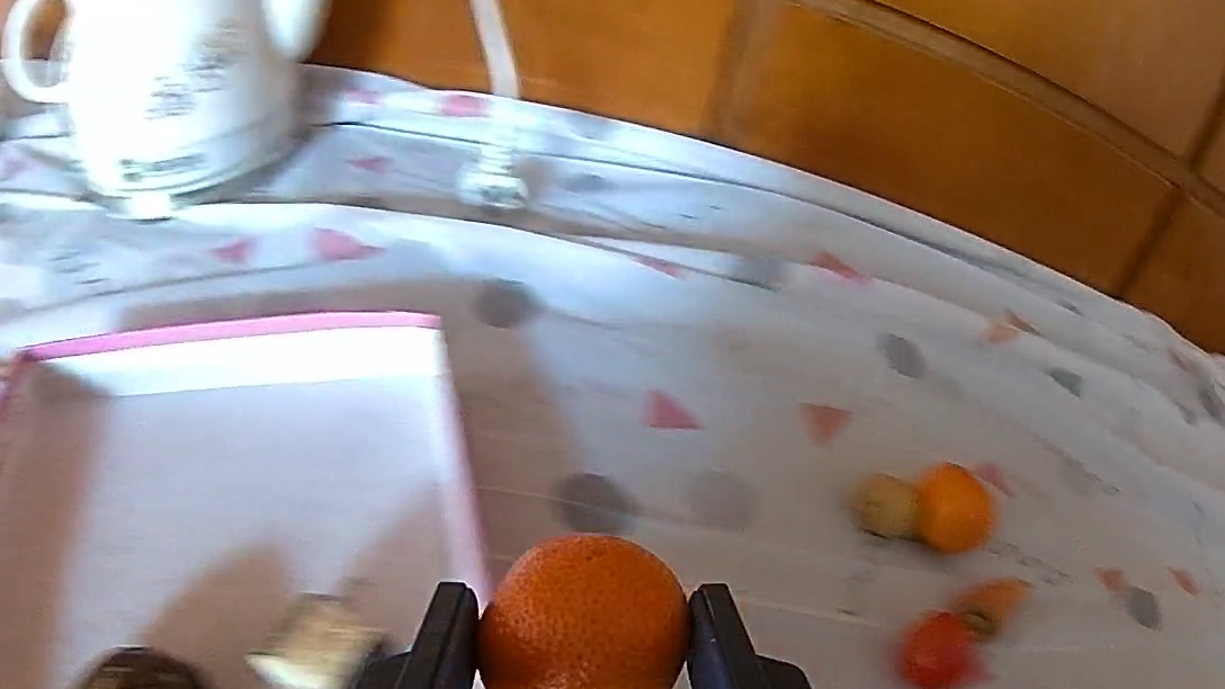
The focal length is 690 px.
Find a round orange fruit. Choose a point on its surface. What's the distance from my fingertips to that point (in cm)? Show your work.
Where the fingertips would meet: at (577, 597), depth ≈ 13.1 cm
Round orange fruit: at (587, 623), depth ≈ 10.1 cm
Ahead = object depth − fingertip depth = 10.1 − 13.1 = -3.0 cm
Right of the fingertips ≈ 0.1 cm
Down from the fingertips ≈ -0.4 cm
Distance = √(ahead² + right² + down²) = √((-3.0)² + 0.1² + (-0.4)²) = 3.0 cm
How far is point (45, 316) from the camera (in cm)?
26.8
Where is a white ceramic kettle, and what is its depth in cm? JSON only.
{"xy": [187, 44], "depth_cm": 28.4}
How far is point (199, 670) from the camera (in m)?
0.180
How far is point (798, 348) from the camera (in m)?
0.345
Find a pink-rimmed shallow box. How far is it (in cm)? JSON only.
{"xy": [162, 486], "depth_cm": 22.0}
